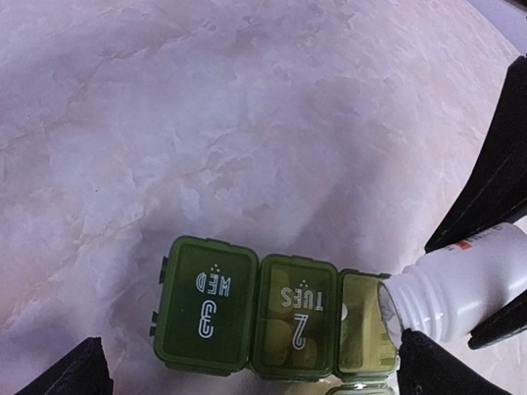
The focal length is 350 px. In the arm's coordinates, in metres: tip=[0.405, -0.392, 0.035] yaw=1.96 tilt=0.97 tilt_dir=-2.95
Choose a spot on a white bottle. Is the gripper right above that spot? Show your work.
White bottle: pixel (464, 281)
Where the gripper would land: (253, 357)
Offset right in the image ≈ 0.059 m
Offset up in the image ≈ 0.015 m
Image right, in the arm's axes = (cos(yaw), sin(yaw)) = (cos(1.96), sin(1.96)) = (-0.379, 0.925)
Image up, in the arm's axes = (-sin(yaw), cos(yaw)) = (-0.925, -0.379)
Move = offset right × image right + offset up × image up = 0.059 × (-0.379, 0.925) + 0.015 × (-0.925, -0.379) = (-0.036, 0.049) m
New position = tip + move = (0.405, -0.392) + (-0.036, 0.049) = (0.369, -0.343) m
Length of the move = √((-0.036)² + 0.049²) = 0.061 m
Lined up (within 0.02 m)? 0.061 ≥ 0.02, so no
